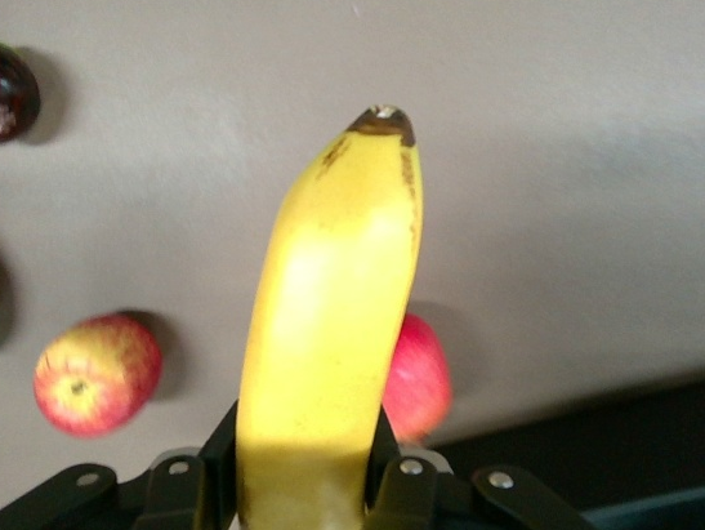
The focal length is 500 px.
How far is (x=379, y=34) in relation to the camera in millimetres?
304

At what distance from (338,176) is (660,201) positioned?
28.7cm

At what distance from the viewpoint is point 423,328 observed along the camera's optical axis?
0.30 metres

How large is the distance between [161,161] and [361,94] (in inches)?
5.49

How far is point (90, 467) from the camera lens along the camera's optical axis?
11.1cm

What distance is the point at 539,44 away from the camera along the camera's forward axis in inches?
11.84

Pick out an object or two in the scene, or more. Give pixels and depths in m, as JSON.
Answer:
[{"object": "yellow banana", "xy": [328, 325], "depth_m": 0.110}]

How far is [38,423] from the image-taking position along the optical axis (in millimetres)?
381

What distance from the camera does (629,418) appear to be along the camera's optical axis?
329 millimetres

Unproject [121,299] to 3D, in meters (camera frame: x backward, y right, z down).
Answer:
(-0.353, -0.166, 0.025)

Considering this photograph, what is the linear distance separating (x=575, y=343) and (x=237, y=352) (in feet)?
0.77

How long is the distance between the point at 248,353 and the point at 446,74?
9.79 inches

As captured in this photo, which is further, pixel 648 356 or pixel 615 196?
pixel 648 356

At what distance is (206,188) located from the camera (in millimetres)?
331

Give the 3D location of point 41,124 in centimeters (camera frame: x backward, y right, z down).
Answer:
(-32.7, -21.0, -9.5)

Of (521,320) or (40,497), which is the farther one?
(521,320)

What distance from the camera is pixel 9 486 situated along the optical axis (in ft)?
1.30

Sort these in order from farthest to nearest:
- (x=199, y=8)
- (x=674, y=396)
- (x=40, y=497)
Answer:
(x=674, y=396), (x=199, y=8), (x=40, y=497)
